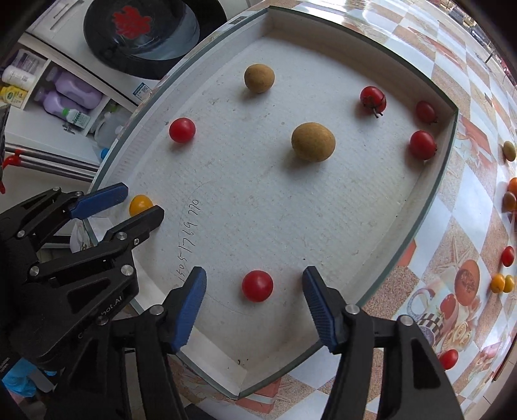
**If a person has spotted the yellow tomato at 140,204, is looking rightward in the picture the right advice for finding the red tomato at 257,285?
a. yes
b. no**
a

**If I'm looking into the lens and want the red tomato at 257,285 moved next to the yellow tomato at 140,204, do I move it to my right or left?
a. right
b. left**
a

